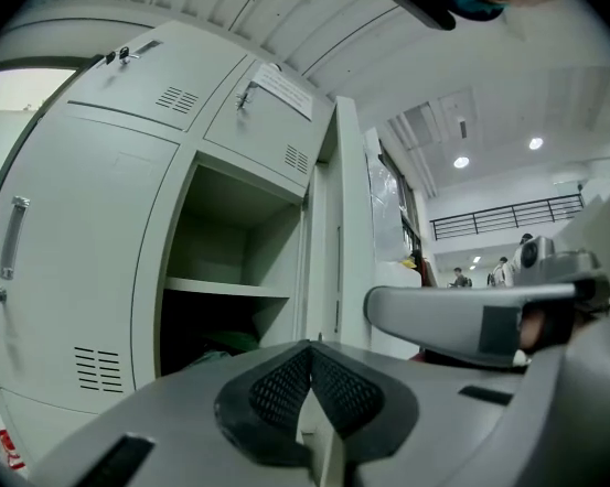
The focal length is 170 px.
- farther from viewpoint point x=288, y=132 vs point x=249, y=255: Point x=249, y=255.
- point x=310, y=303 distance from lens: 31.0 centimetres.
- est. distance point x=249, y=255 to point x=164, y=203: 44.1 centimetres.
